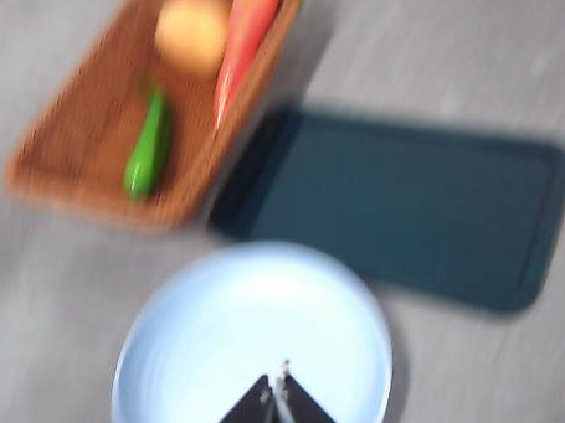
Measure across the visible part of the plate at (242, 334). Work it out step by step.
Real size: about 20.6 cm
Edge pixels: (115, 377), (389, 334)
Apparent size = sqrt((389 - 115)^2 + (377 - 334)^2) = 277 px
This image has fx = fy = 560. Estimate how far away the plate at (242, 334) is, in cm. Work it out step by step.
Distance = focal length * real size / apparent size = 560 * 20.6 / 277 = 41.6 cm
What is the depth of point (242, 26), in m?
0.51
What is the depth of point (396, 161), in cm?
47.0
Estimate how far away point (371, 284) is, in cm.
42.3
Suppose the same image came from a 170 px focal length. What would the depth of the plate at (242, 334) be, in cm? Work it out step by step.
Distance = focal length * real size / apparent size = 170 * 20.6 / 277 = 12.6 cm
